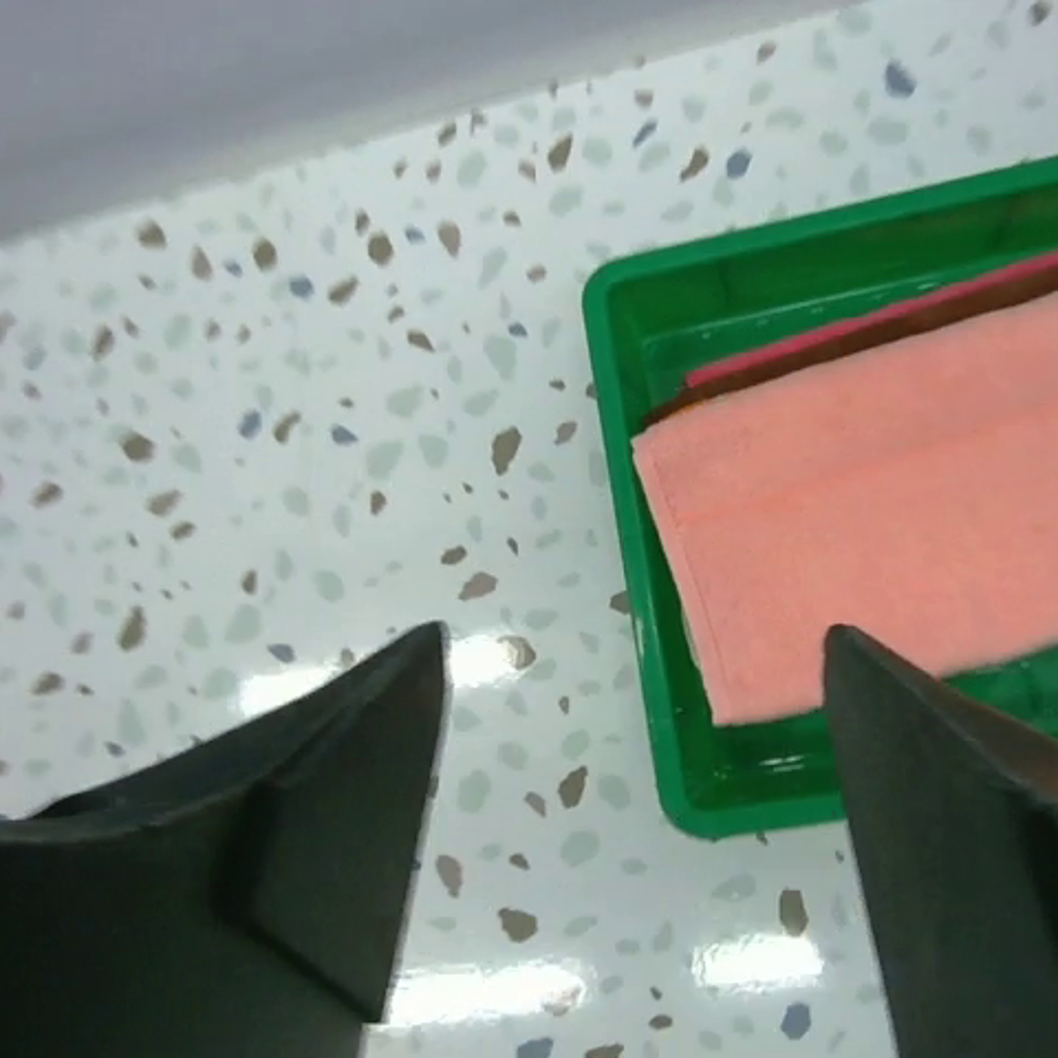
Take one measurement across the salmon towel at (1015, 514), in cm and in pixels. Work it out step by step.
Physical size: about 12.6 cm
Opposite edges: (958, 324), (1053, 641)
Size in pixels = sqrt((1053 - 958)^2 + (641 - 324)^2) = 331 px
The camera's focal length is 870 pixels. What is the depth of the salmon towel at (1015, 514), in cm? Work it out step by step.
Distance from the camera = focal length * physical size / size in pixels = 870 * 12.6 / 331 = 33.1 cm
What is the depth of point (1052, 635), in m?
0.32
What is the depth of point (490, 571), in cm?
43.4
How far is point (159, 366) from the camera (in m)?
0.49
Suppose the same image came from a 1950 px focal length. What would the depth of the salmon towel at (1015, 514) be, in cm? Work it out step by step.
Distance from the camera = focal length * physical size / size in pixels = 1950 * 12.6 / 331 = 74.2 cm
